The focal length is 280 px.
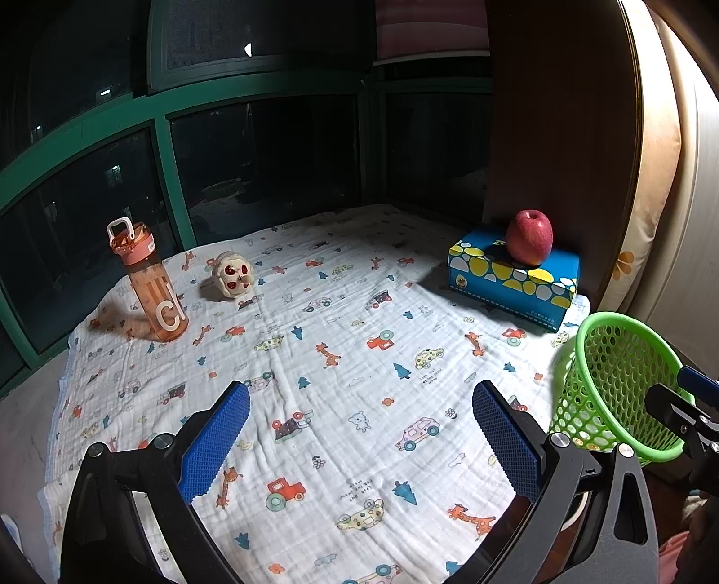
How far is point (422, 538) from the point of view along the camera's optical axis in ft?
0.59

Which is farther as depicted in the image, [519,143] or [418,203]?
[418,203]

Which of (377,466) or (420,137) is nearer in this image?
(377,466)

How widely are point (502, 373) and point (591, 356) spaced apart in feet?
0.71

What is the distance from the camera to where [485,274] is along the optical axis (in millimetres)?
413

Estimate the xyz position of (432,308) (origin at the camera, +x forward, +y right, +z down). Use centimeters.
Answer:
(45.2, 12.2, 0.5)

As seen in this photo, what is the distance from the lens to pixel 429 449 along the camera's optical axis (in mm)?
259

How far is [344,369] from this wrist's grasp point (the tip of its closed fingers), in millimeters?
239

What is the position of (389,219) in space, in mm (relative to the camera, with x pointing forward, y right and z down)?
(795, 91, -256)

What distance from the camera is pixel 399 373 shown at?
0.35m

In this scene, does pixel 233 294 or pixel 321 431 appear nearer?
pixel 321 431

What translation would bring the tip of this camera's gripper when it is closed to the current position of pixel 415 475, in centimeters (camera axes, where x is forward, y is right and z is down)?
(10.6, 5.7, 13.5)

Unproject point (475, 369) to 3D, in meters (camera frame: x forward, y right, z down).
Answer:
(0.338, 0.155, 0.085)

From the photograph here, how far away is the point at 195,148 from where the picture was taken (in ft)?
1.63

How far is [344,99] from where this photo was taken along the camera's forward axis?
26.53 inches

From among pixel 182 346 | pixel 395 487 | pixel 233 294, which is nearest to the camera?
pixel 395 487

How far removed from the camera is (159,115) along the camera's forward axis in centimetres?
38.1

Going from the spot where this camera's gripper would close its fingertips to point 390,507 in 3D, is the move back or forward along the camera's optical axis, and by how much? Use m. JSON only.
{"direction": "forward", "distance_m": 0.080}

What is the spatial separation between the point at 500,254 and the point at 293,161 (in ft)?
1.96

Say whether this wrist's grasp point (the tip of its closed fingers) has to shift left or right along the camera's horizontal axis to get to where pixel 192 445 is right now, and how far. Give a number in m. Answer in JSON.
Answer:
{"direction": "left", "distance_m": 0.048}

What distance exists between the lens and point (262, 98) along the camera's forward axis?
0.52 m

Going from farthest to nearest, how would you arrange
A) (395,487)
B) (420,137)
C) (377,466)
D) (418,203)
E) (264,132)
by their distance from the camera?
(418,203), (420,137), (264,132), (377,466), (395,487)

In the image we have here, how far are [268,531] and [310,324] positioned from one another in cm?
31.3

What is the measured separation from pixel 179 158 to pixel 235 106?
0.613 feet

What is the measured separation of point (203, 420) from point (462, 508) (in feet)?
0.82

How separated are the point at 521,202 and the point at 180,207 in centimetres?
75.4

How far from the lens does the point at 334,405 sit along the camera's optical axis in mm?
317
